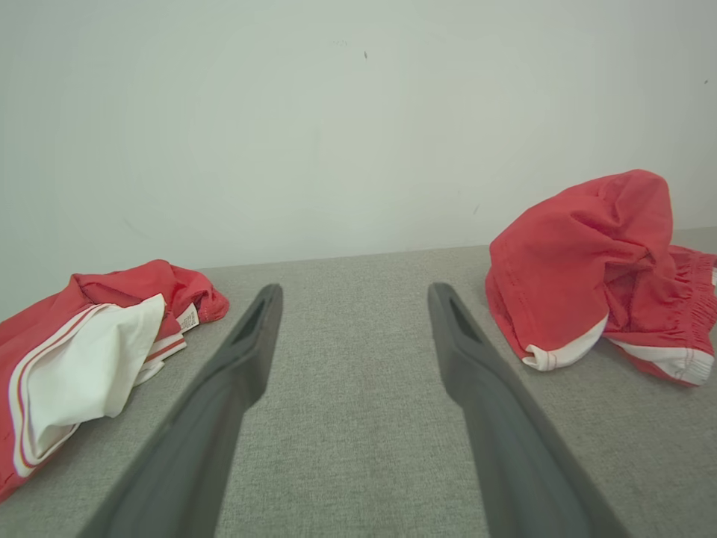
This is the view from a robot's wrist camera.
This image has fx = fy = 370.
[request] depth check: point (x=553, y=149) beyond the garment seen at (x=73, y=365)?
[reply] yes
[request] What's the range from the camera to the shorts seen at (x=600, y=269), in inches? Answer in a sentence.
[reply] The range from the camera to the shorts seen at (x=600, y=269) is 10.4 in.
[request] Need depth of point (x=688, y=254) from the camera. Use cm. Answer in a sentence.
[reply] Looking through the camera, point (x=688, y=254) is about 34.4 cm away.
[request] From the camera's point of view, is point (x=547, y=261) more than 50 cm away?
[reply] no
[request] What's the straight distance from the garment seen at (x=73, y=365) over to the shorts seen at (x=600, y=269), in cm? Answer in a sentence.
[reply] The direct distance between the garment seen at (x=73, y=365) and the shorts seen at (x=600, y=269) works out to 37.8 cm.
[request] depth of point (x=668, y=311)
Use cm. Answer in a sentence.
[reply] From where the picture was taken, point (x=668, y=311) is about 26.4 cm away.
